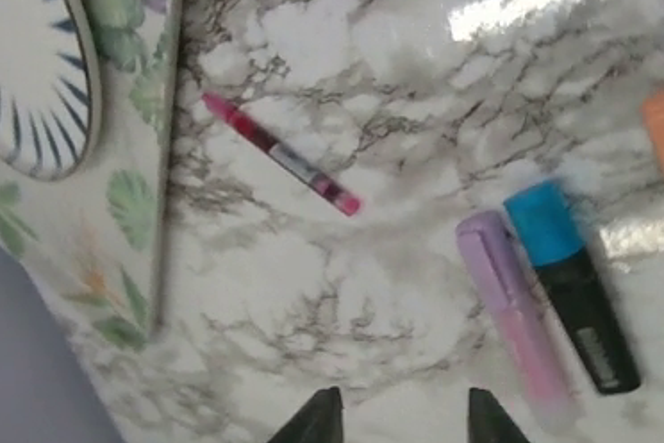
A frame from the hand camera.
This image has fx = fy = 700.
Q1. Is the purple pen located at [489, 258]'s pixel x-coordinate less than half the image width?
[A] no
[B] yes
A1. A

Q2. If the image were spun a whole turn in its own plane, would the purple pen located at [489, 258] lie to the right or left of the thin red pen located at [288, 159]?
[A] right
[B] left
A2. A

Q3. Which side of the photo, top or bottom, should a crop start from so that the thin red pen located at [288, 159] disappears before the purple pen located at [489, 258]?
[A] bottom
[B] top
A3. B

